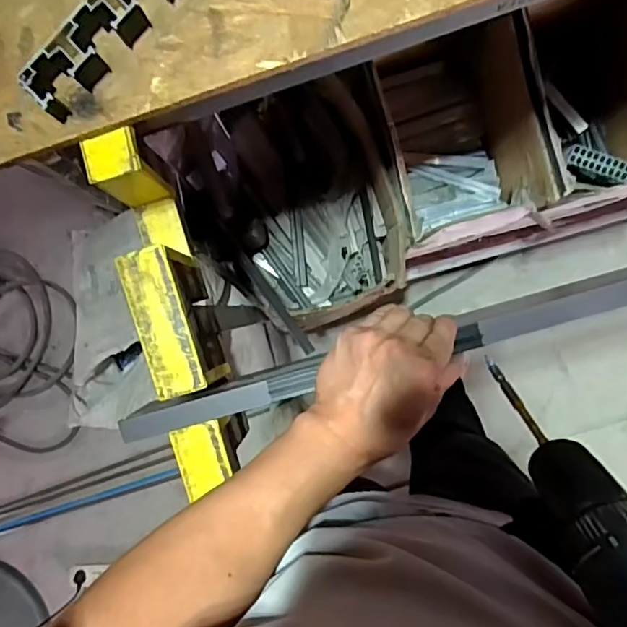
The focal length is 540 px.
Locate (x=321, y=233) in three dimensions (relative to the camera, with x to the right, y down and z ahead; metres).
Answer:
(0.013, -0.143, 0.999)

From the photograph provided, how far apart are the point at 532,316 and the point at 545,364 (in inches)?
39.03

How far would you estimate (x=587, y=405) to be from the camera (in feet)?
4.34

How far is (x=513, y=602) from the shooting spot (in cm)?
28.6

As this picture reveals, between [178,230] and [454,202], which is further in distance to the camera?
[454,202]

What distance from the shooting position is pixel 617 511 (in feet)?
0.87

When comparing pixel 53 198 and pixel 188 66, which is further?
pixel 53 198

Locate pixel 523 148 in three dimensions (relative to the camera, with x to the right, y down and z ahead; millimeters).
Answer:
(317, -248, 869)

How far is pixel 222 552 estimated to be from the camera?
1.067 ft

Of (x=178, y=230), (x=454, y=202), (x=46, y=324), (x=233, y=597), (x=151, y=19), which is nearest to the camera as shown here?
(x=233, y=597)

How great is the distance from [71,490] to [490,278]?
1222mm

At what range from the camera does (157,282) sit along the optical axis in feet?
1.45

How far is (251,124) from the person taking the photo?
994mm

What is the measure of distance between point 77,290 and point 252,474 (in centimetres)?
87.7

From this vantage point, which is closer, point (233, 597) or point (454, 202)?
point (233, 597)

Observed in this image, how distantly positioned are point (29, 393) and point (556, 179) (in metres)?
1.27

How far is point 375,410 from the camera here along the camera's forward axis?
0.37m

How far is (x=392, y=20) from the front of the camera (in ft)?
1.39

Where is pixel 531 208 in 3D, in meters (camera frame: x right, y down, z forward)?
(0.332, -0.158, 0.871)

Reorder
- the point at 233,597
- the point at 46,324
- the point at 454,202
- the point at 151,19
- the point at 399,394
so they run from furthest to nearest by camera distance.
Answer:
the point at 46,324
the point at 454,202
the point at 151,19
the point at 399,394
the point at 233,597

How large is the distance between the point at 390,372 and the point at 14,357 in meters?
1.31

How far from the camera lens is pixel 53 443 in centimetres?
135.0

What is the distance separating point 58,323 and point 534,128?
1.13 metres
